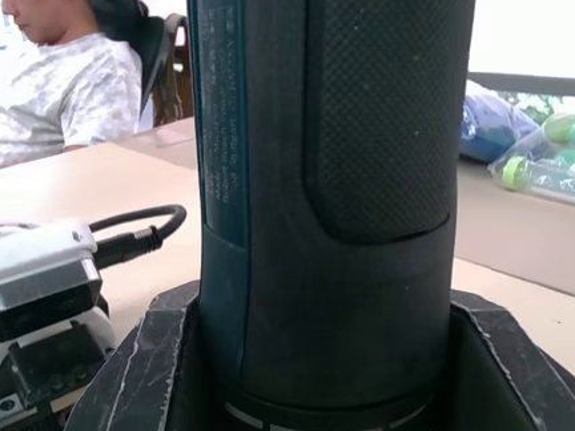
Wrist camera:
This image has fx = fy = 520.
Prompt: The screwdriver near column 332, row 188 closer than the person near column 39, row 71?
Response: yes

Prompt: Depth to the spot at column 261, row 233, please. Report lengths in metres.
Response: 0.06 metres

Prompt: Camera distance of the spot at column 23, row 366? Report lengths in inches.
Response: 8 inches

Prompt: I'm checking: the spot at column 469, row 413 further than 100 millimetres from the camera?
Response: no

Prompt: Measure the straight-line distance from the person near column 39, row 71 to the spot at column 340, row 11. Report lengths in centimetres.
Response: 135 centimetres

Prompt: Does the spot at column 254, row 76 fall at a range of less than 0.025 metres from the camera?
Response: no

